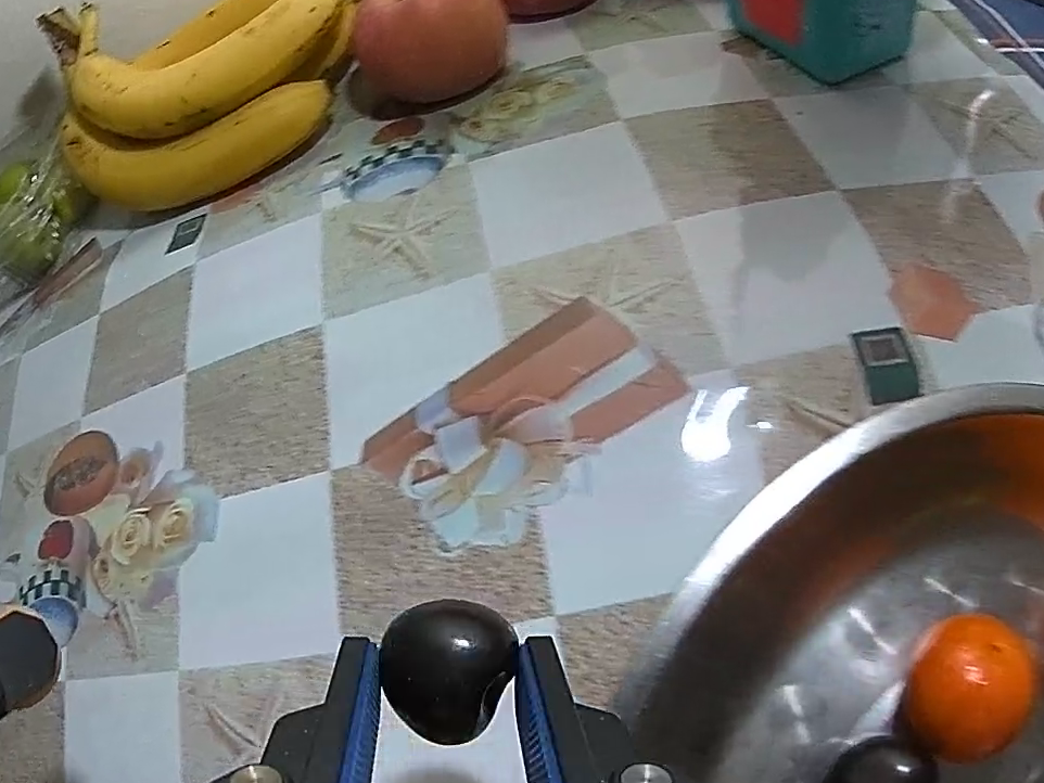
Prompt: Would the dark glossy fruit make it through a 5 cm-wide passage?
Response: yes

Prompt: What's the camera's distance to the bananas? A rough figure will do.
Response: approximately 26 cm

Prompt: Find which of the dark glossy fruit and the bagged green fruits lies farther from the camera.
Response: the bagged green fruits

